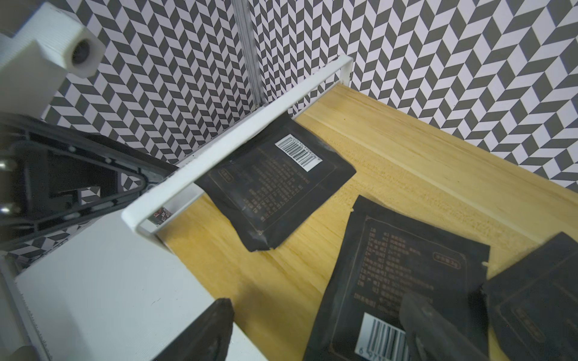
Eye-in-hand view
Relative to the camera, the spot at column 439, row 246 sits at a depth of 12 centimeters.
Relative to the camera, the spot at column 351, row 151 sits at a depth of 16 centimeters.
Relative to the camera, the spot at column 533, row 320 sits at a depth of 10 centimeters.
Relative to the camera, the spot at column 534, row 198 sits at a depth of 14 centimeters.
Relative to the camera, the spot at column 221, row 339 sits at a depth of 9 centimeters.
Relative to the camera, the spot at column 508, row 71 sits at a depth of 30 centimeters.
